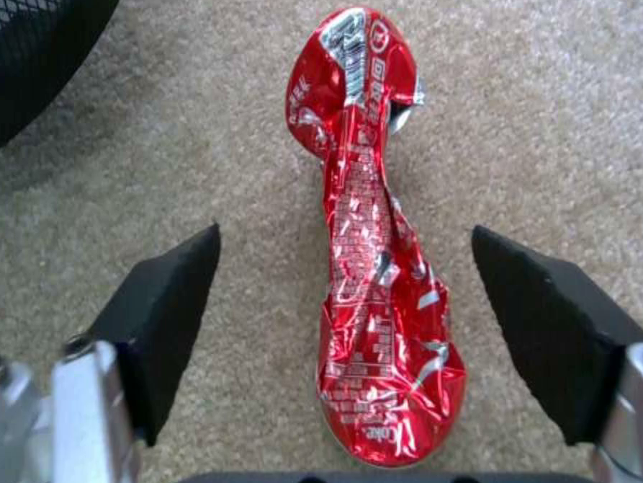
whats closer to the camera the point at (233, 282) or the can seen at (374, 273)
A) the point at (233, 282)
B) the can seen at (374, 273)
B
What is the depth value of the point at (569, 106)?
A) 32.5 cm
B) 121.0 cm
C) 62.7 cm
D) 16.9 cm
D
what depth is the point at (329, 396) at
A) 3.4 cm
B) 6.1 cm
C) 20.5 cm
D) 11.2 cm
D
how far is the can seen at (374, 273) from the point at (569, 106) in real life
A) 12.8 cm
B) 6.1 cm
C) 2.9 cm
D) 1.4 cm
A
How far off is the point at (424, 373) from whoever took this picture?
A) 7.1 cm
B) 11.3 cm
B
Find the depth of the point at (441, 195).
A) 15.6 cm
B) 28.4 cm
A
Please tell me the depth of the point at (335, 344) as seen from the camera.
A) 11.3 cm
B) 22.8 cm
A
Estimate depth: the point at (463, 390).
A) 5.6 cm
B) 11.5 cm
B
